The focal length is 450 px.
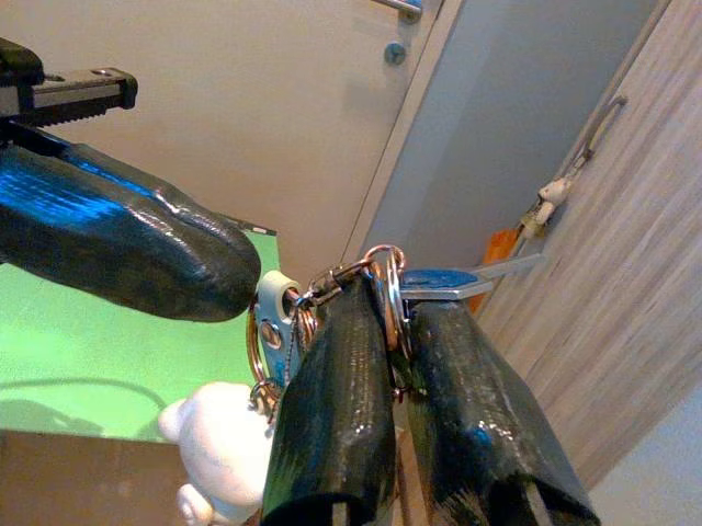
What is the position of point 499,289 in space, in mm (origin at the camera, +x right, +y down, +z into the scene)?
(303, 62, 889)

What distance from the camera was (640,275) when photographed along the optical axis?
57.6cm

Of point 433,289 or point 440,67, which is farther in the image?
point 440,67

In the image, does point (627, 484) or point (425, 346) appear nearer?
point (425, 346)

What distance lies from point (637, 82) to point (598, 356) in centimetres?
44.0

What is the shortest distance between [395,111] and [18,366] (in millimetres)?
898

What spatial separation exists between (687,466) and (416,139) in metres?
0.90

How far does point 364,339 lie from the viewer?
2.75 inches

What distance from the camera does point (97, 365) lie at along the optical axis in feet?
1.45

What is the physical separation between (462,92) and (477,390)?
1.08 meters

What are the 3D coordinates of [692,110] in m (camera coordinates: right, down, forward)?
(0.454, -0.197, 0.579)

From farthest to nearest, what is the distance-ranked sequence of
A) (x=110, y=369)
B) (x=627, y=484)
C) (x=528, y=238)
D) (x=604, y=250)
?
(x=528, y=238)
(x=604, y=250)
(x=110, y=369)
(x=627, y=484)

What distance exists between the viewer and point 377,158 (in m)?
1.11

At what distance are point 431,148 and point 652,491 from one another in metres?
0.90

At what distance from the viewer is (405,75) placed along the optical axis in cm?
102.5

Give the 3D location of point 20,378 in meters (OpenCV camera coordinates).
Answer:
(-0.298, 0.108, 0.400)

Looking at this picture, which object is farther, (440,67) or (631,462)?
(440,67)

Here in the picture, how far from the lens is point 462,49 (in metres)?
0.99

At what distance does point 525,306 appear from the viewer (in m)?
0.80

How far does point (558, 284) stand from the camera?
728 millimetres

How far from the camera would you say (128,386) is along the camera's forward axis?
0.43 metres

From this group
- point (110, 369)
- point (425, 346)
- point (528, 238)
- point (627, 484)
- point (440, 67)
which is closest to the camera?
point (425, 346)

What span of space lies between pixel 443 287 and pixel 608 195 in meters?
0.72
